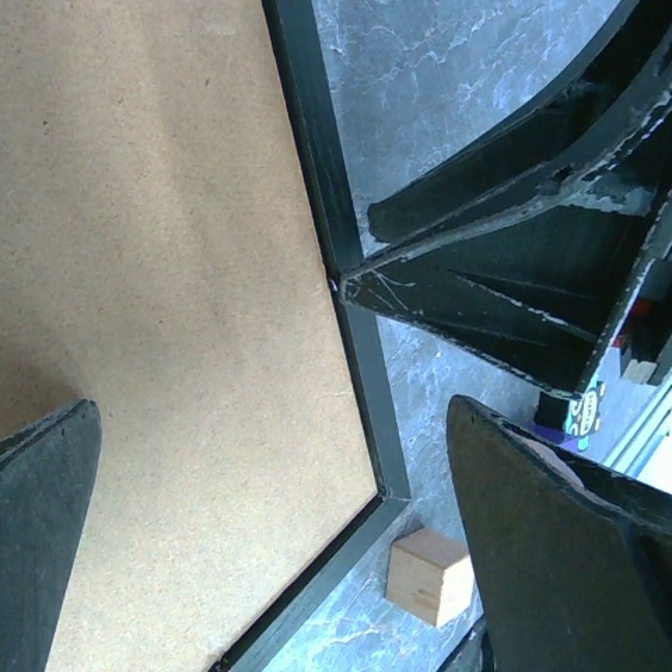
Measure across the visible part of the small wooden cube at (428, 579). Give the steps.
Real size ~ 3.8 cm
Edge pixels: (414, 614), (445, 538)
Size in pixels = sqrt((445 - 414)**2 + (614 - 538)**2) = 82 px
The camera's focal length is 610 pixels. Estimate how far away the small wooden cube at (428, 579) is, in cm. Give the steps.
Distance = focal length * real size / size in pixels = 610 * 3.8 / 82 = 28.3 cm
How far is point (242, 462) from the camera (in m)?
0.199
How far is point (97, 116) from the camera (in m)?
0.147
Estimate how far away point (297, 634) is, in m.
0.246
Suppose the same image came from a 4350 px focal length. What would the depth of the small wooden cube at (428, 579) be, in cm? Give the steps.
Distance = focal length * real size / size in pixels = 4350 * 3.8 / 82 = 201.6 cm
